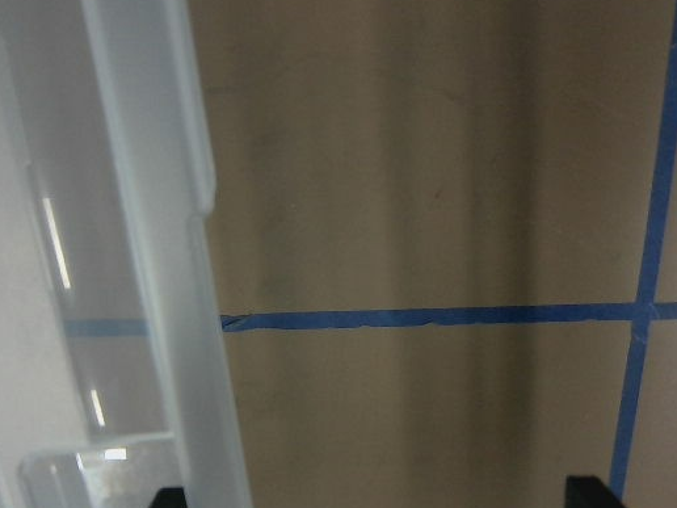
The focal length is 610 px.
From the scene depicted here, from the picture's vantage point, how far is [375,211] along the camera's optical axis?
0.309 m

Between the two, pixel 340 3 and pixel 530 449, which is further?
pixel 530 449

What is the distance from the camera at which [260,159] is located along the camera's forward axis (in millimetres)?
300

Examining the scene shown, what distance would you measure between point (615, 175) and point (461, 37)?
0.344 feet

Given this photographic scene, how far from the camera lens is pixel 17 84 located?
287 millimetres

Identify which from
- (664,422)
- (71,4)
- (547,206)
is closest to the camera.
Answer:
(71,4)

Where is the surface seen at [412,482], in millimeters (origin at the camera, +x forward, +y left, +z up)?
(356, -44, -135)

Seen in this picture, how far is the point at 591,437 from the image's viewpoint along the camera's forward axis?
1.150ft

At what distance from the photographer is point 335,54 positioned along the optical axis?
0.288 m

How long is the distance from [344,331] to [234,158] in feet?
0.355

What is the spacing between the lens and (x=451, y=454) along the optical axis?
352 millimetres

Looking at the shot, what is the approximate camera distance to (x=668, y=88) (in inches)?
11.64

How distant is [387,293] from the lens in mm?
322

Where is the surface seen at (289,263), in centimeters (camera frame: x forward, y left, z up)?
(31.6, 2.6, -0.5)

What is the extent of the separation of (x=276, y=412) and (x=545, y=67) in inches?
8.99

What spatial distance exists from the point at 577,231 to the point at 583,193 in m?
0.020

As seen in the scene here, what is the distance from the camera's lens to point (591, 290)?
12.78 inches

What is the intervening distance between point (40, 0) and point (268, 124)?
0.380 feet

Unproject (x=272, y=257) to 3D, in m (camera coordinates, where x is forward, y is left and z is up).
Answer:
(0.315, 0.034, -0.002)

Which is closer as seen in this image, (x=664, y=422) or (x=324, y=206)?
(x=324, y=206)

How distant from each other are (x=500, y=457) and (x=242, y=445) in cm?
15.1

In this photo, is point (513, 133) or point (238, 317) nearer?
point (513, 133)

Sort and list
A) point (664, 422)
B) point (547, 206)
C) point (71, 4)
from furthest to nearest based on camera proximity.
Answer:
1. point (664, 422)
2. point (547, 206)
3. point (71, 4)
